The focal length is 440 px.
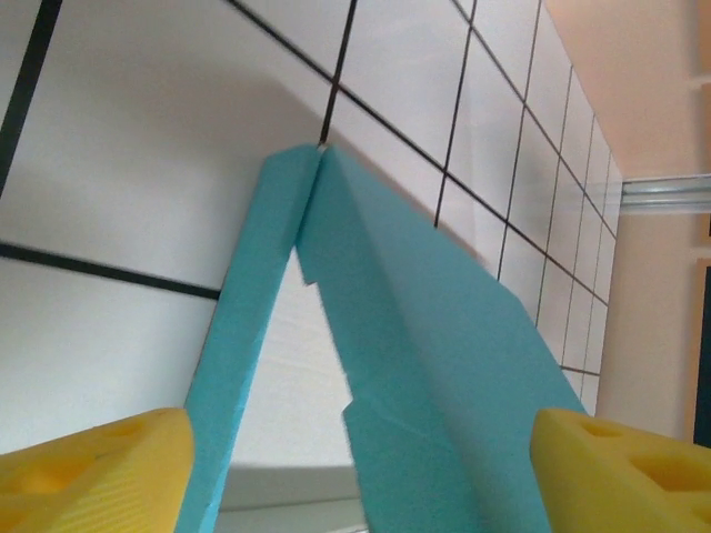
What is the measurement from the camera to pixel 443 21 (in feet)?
0.831

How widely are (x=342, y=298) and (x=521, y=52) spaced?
30.0 cm

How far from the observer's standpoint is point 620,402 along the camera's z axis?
2.058ft

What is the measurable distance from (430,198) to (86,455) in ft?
0.707

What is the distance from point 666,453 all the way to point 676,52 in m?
0.466

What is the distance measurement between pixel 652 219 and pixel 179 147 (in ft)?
2.379

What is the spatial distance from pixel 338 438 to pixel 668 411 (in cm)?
59.6

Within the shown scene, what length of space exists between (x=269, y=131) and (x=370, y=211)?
0.163 ft

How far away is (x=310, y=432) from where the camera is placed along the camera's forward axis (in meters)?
0.192

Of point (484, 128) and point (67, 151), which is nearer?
point (67, 151)

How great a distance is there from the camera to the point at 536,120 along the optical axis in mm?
373

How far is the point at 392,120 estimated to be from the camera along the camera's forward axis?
223 mm

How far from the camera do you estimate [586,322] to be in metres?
0.542

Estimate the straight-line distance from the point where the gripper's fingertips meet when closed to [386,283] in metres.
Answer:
0.050

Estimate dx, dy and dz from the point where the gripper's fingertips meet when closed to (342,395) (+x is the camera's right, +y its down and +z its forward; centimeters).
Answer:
(-0.6, 2.6, 11.3)

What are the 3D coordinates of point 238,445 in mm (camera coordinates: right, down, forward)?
(-43, 66, 164)

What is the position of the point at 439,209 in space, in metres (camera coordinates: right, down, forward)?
(0.051, -0.036, 0.262)

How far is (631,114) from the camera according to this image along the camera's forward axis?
502mm

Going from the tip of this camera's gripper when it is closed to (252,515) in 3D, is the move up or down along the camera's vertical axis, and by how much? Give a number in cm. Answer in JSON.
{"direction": "down", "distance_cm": 6.3}

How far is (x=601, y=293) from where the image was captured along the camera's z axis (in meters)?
0.594

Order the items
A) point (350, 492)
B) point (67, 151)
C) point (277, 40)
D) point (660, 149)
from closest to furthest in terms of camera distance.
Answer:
point (67, 151), point (277, 40), point (350, 492), point (660, 149)

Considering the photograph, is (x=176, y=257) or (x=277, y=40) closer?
(x=176, y=257)

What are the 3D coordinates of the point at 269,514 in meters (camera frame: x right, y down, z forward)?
(-0.034, 0.100, 0.178)

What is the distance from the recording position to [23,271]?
0.111 metres

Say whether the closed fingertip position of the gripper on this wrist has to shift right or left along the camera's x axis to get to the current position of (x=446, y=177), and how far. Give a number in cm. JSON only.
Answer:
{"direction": "right", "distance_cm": 5.5}

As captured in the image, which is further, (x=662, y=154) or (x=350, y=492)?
(x=662, y=154)

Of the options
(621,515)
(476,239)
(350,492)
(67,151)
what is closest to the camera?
(621,515)
